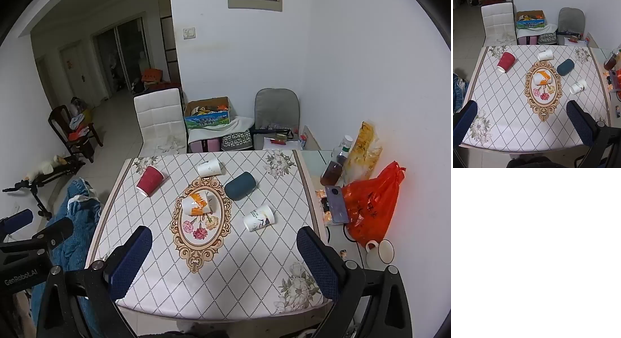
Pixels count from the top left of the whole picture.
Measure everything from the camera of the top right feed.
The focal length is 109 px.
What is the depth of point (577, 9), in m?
1.178
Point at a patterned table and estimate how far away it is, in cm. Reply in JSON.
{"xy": [511, 116], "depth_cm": 51.8}
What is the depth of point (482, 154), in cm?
90.1
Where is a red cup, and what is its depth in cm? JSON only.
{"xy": [506, 61], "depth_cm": 65.5}
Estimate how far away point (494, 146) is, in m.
0.420
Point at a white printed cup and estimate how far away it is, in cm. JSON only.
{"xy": [578, 86], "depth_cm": 53.9}
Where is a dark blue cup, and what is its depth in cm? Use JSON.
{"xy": [565, 66], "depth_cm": 61.6}
